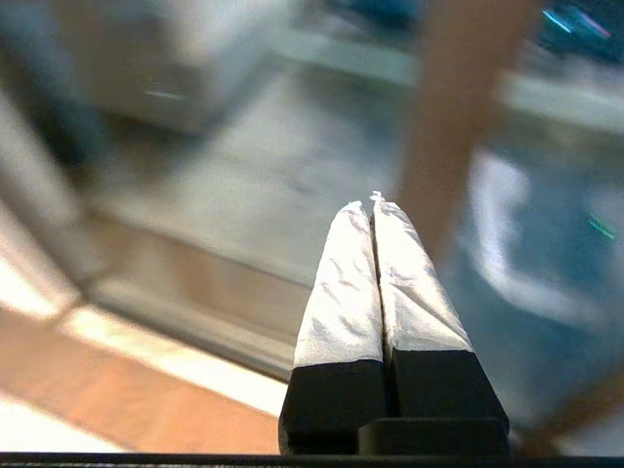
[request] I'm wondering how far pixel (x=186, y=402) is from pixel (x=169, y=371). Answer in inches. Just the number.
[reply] 4.4
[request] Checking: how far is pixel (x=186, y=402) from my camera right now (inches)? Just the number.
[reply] 46.1
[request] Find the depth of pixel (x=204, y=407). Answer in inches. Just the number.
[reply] 46.1
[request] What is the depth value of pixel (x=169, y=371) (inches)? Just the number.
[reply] 48.3
